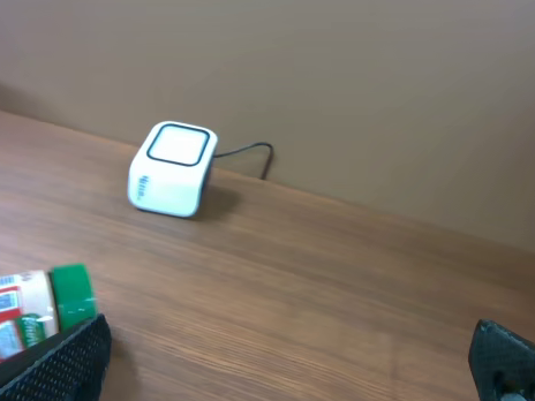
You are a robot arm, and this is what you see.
Taking the gripper as zero, is the white barcode scanner's sideways error toward the camera's left or right? Left
In a depth map from this camera where larger values mean farther, would the white barcode scanner have a larger value than the green lid? Yes
Suppose a depth sensor's output is colored so far things are bright and near things are dark. Which of the white barcode scanner or the green lid shows up brighter? The white barcode scanner
Is less or more of the green lid found on the photo's left half than on its right half? More
Annotating this image, I draw a line starting at the green lid and ending at the gripper. Does it head left or right? Right
Which edge of the image, left or right, is the white barcode scanner closer to than the gripper is? Left
